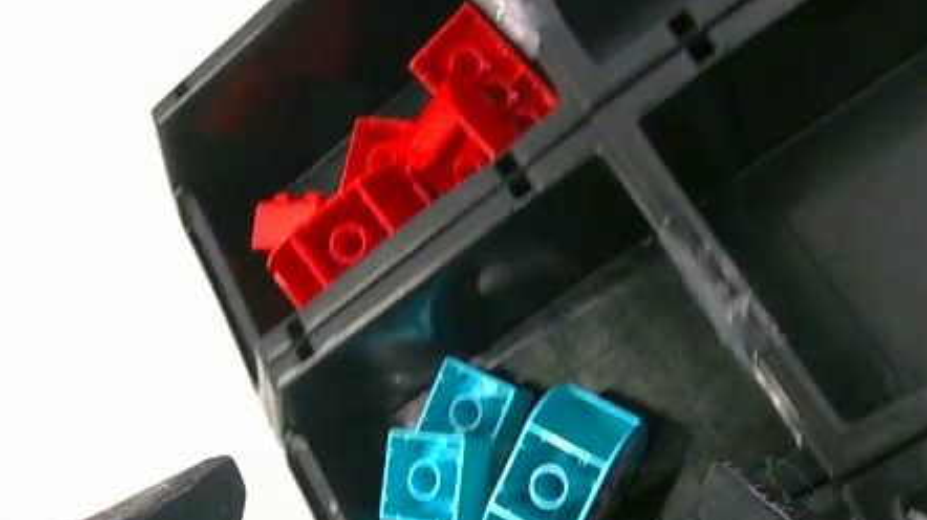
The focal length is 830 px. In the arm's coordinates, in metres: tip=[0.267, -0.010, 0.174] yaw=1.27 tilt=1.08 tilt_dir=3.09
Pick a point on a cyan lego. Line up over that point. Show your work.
Cyan lego: at (579, 445)
Going straight down, the gripper lands at: (679, 493)
Gap right in the image ≈ -0.024 m
Gap up in the image ≈ 0.016 m
Image right, in the arm's axes = (cos(yaw), sin(yaw)) = (cos(1.27), sin(1.27)) = (0.296, 0.955)
Image up, in the arm's axes = (-sin(yaw), cos(yaw)) = (-0.955, 0.296)
Move = gap right × image right + gap up × image up = -0.024 × (0.296, 0.955) + 0.016 × (-0.955, 0.296) = (-0.022, -0.018) m
Goal = tip + move = (0.267, -0.010) + (-0.022, -0.018) = (0.245, -0.028) m
Length of the move = √((-0.022)² + (-0.018)²) = 0.028 m
Lined up to begin with (within 0.02 m)? 0.028 ≥ 0.02, so no
